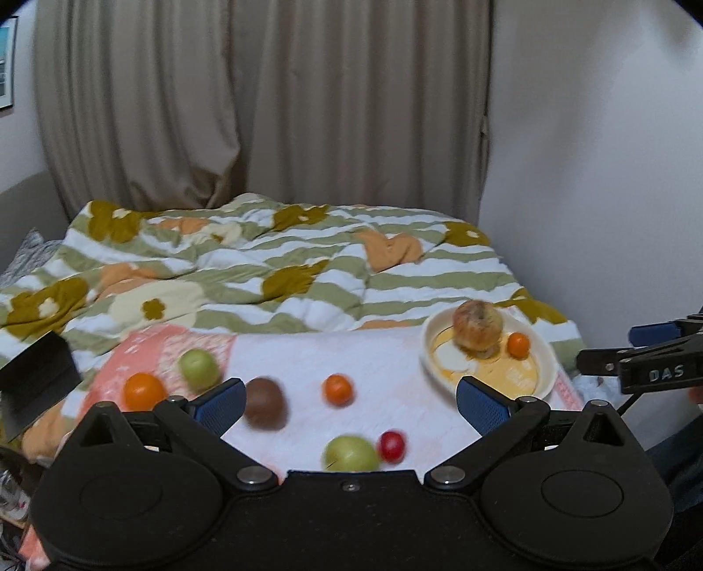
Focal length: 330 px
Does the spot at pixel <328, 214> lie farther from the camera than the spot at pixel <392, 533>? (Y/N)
Y
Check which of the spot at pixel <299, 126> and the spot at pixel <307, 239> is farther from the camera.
spot at pixel <299, 126>
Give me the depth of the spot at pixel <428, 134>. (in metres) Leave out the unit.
1.345
